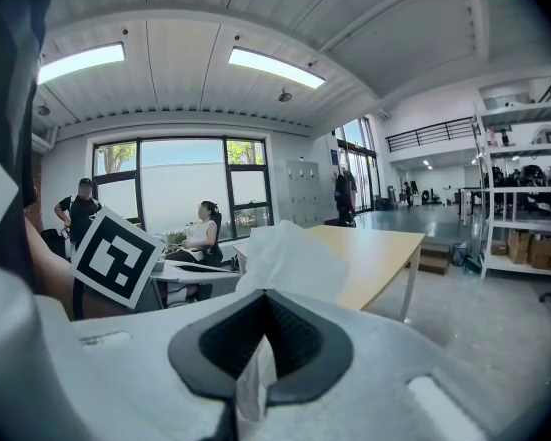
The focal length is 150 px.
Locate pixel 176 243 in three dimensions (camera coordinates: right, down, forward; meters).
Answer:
(-1.781, 0.433, 2.411)

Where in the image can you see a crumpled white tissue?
(291, 255)

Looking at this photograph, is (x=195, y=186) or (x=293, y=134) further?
(x=293, y=134)

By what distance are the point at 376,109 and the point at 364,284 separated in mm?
3163

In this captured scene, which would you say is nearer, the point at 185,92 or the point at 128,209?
the point at 185,92

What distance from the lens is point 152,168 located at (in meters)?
2.155

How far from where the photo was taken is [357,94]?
202.6 centimetres

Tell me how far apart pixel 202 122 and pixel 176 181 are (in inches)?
46.25

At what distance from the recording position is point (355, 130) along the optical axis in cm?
461.5

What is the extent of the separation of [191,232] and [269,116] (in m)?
2.694

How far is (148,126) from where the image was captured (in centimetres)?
178.4

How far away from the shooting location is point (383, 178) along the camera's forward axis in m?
4.644

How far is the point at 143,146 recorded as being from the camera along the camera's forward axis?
2.018 m

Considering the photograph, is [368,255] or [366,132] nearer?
[368,255]

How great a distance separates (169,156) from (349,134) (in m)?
5.294

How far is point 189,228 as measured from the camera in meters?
2.316

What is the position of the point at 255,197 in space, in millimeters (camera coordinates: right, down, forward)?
(-426, -492, 3184)

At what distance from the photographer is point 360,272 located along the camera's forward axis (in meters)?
0.534
